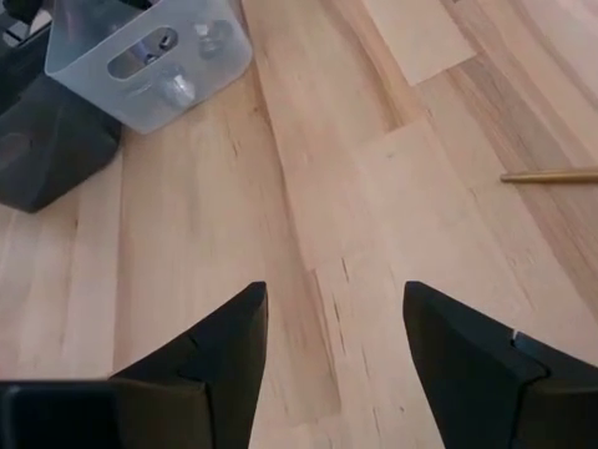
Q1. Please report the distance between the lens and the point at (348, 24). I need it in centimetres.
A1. It's roughly 30.3 centimetres from the lens.

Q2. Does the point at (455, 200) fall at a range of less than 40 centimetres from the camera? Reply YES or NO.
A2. YES

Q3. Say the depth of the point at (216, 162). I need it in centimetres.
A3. I'd say 29.8 centimetres.

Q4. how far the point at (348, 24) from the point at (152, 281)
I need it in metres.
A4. I'd say 0.235 metres.

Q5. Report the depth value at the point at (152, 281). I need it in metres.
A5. The point at (152, 281) sits about 0.272 metres away.

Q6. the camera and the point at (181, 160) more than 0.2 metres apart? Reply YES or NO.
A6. YES

